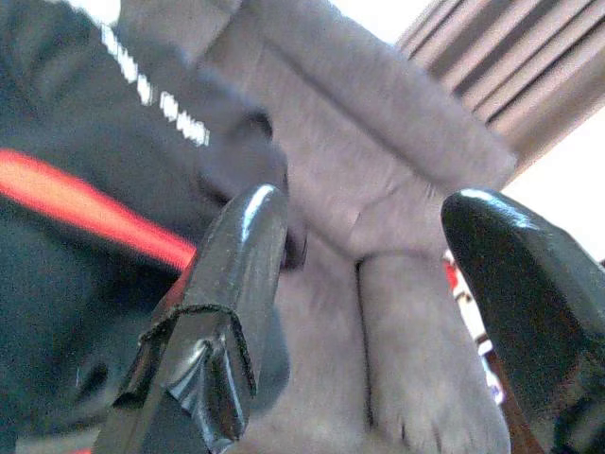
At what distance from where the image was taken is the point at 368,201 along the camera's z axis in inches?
39.39

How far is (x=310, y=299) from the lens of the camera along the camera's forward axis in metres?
0.82

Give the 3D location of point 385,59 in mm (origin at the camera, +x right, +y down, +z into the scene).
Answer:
(207, -408, 947)

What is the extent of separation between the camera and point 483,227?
83 mm

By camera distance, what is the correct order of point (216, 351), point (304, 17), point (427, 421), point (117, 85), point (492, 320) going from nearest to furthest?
1. point (216, 351)
2. point (492, 320)
3. point (117, 85)
4. point (427, 421)
5. point (304, 17)

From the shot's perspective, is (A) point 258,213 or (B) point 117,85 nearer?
(A) point 258,213

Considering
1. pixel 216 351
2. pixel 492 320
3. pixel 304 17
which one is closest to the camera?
pixel 216 351

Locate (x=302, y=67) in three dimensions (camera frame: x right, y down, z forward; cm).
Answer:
(0.3, -38.1, 93.3)

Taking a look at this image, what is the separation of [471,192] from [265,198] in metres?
0.06

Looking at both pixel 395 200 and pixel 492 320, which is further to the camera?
pixel 395 200

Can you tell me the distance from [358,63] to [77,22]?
0.80 m

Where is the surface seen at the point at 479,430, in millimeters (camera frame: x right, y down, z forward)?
(321, 371, 689)

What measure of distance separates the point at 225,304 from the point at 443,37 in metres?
1.28

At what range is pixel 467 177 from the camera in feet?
3.37

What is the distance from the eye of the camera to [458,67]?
1148 millimetres

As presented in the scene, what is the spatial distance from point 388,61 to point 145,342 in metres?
1.01

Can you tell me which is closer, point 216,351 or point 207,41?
point 216,351

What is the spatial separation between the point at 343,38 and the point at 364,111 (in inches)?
7.02

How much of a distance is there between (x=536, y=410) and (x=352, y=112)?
95.5 cm

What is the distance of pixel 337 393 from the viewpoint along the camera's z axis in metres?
0.72

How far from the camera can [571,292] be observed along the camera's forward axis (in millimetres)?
60

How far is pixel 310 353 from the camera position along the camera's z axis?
728 mm

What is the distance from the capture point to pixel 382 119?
96.6 centimetres
